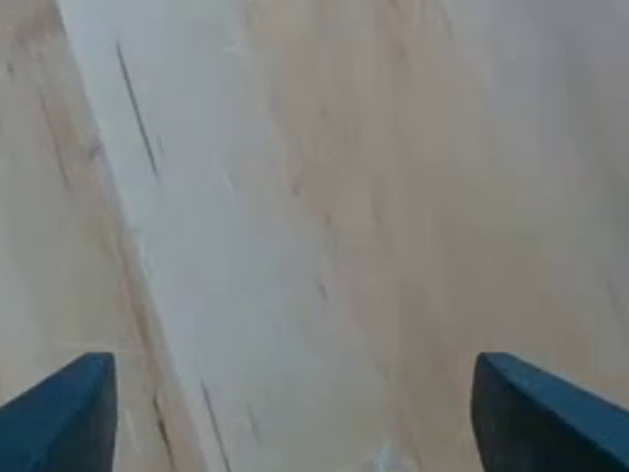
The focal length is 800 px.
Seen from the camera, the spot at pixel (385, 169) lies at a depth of 19 centimeters.
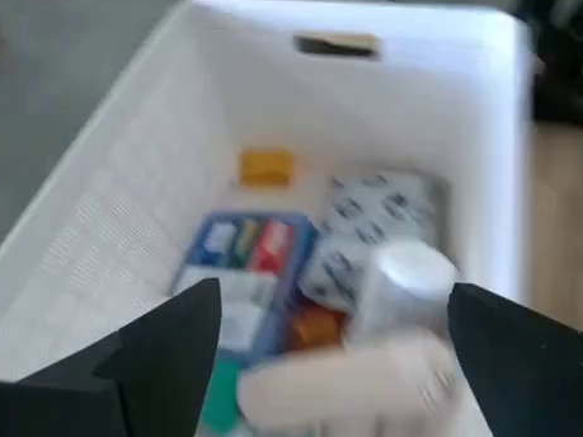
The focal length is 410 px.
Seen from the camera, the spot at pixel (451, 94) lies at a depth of 38 centimeters.
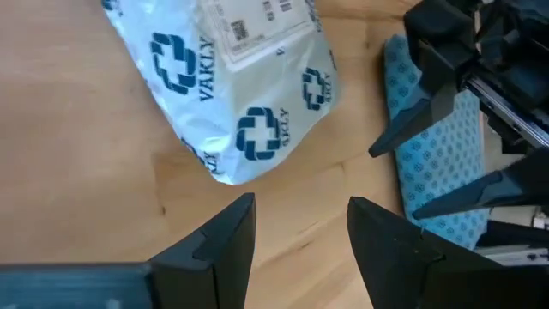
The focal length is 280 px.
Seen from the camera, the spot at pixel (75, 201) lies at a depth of 11 centimeters.
